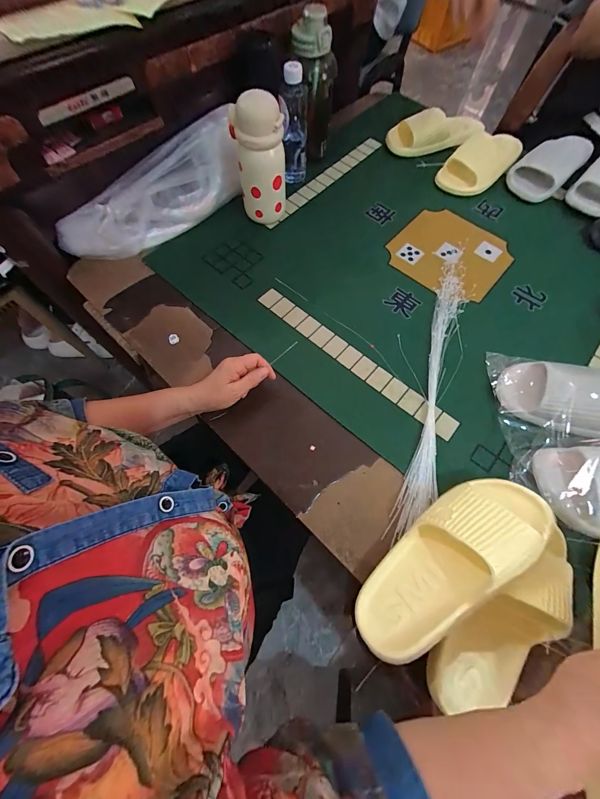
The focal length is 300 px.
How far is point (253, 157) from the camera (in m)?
0.50
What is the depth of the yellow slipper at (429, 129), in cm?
69.6
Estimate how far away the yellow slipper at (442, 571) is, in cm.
32.4
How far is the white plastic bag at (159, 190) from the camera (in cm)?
55.1
